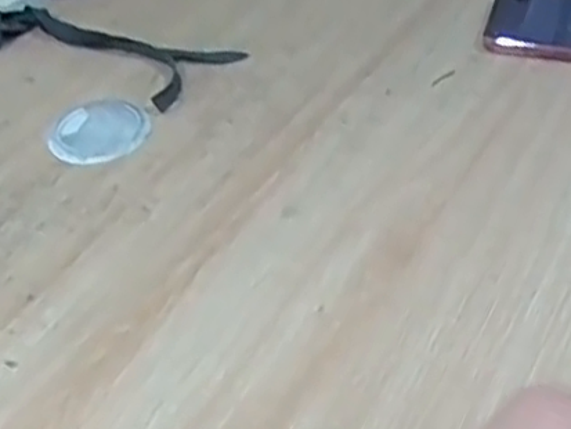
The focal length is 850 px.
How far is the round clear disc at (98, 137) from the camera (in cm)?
58.2
